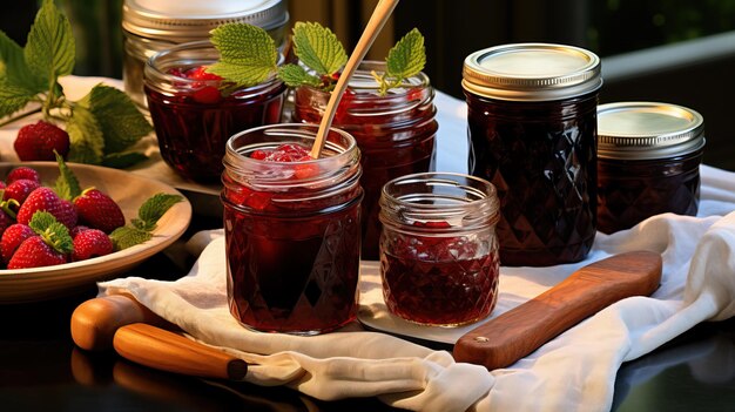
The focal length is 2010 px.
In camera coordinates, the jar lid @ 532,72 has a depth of 110cm.
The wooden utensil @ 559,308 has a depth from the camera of 103cm.
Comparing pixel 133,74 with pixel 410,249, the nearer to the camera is pixel 410,249.
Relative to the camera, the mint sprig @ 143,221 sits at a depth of 114cm.
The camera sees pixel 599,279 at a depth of 106cm.
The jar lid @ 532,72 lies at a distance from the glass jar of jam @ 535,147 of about 4cm.
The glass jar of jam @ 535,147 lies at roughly 109cm from the camera.
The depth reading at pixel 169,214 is 115cm.
